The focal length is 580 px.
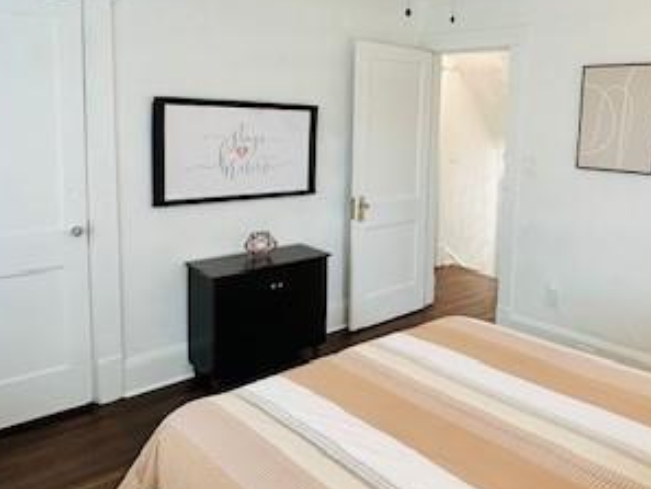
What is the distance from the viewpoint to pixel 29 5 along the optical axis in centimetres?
277

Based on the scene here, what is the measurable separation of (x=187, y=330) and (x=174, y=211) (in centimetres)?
69

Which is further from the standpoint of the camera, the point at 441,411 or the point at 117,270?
the point at 117,270

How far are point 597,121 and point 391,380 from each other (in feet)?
6.98

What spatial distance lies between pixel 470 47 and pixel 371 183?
1.18m

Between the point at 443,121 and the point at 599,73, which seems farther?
the point at 443,121

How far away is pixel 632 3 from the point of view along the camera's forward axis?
2907 millimetres

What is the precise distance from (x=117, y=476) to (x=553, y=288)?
256 cm

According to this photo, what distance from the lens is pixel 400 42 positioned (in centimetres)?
405

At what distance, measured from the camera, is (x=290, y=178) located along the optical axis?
12.3ft

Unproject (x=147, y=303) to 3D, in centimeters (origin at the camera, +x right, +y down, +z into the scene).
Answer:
(-91, 29, 343)

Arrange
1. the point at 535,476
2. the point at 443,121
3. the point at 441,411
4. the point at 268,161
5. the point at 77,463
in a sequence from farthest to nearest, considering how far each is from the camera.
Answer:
1. the point at 443,121
2. the point at 268,161
3. the point at 77,463
4. the point at 441,411
5. the point at 535,476

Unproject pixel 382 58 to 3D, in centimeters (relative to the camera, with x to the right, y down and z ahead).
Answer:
(41, -128, 384)

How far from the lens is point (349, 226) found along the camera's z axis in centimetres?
411

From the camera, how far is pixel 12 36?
9.06ft

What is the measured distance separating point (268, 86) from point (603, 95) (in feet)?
6.58

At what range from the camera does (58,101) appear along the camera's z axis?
2.93 meters

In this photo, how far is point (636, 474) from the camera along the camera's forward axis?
57.8 inches

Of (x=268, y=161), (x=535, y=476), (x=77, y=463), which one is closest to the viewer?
(x=535, y=476)

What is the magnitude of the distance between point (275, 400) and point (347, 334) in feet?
7.28

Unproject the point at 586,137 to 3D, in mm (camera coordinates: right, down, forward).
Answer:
(1586, -652, 3242)

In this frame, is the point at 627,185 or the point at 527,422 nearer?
the point at 527,422

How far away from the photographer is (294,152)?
372 centimetres
